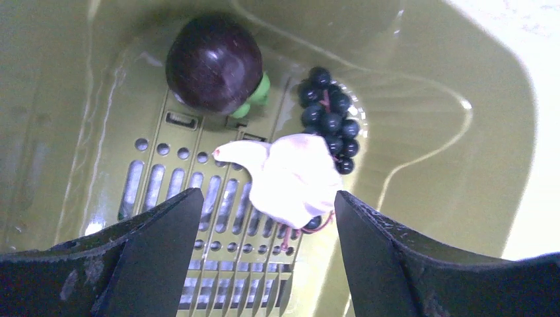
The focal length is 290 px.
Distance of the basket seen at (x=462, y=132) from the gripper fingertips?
7.4 in.
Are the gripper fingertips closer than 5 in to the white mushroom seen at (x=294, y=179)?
Yes.
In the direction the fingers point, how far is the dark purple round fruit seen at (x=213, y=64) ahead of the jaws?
3.2 in.
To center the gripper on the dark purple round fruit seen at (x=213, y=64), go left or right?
Left.
